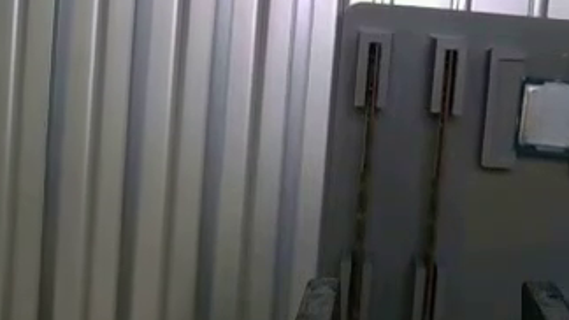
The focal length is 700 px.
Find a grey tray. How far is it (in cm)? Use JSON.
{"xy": [522, 236], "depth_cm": 35.0}
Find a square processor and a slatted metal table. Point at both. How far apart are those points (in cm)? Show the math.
Square processor: pixel (555, 115), depth ≈ 33.6 cm
Slatted metal table: pixel (85, 111), depth ≈ 34.7 cm
Difference across the image ≈ 23.3 cm
Depth difference = 34.7 - 33.6 = 1.1 cm
Total distance = sqrt(difference across the image^2 + depth difference^2) = sqrt(23.3^2 + 1.1^2) = 23.3 cm
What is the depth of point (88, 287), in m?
0.353
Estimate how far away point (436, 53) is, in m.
0.332
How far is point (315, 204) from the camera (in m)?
0.353
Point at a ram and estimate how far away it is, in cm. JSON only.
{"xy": [434, 183], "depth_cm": 34.5}
